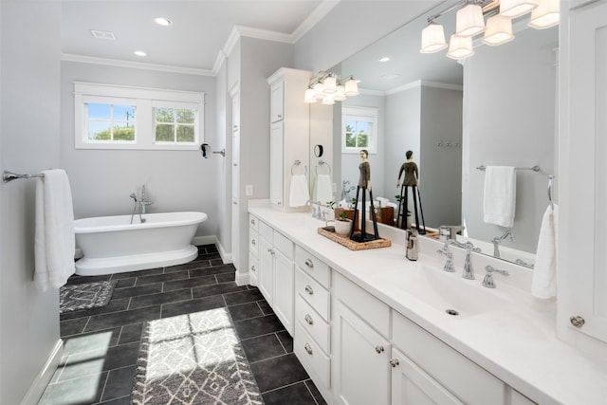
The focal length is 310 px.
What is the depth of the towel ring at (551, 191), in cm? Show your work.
Edges: (550, 175), (550, 205)
Physical size ≈ 11.2 cm
Size in the image = 205 − 175 = 30 px
Distance = focal length × physical size ÷ size in the image = 310 × 11.2 ÷ 30 = 115.7 cm
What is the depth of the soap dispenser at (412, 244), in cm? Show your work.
Edges: (412, 229), (412, 261)
Physical size ≈ 16.6 cm
Size in the image = 261 − 229 = 32 px
Distance = focal length × physical size ÷ size in the image = 310 × 16.6 ÷ 32 = 160.8 cm
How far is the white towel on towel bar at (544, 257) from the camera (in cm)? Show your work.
Edges: (549, 204), (549, 299)
Physical size ≈ 31.4 cm
Size in the image = 299 − 204 = 95 px
Distance = focal length × physical size ÷ size in the image = 310 × 31.4 ÷ 95 = 102.5 cm
